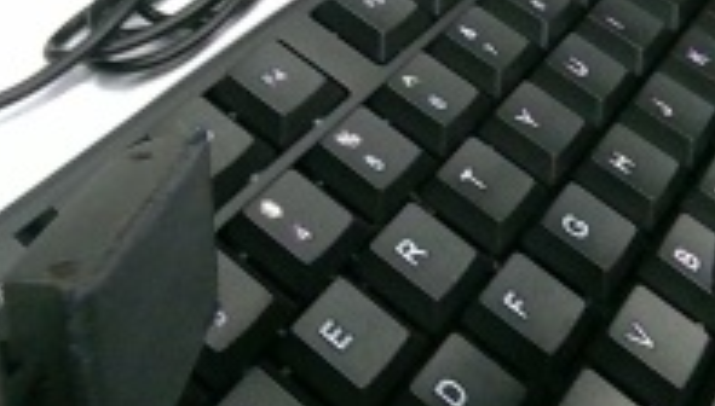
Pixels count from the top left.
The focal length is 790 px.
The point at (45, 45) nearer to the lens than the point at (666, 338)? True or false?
false
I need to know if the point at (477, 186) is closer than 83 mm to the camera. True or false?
false
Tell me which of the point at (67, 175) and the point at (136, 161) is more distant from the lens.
point at (67, 175)
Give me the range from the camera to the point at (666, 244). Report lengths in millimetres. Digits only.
138
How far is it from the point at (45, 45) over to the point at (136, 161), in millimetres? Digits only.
92
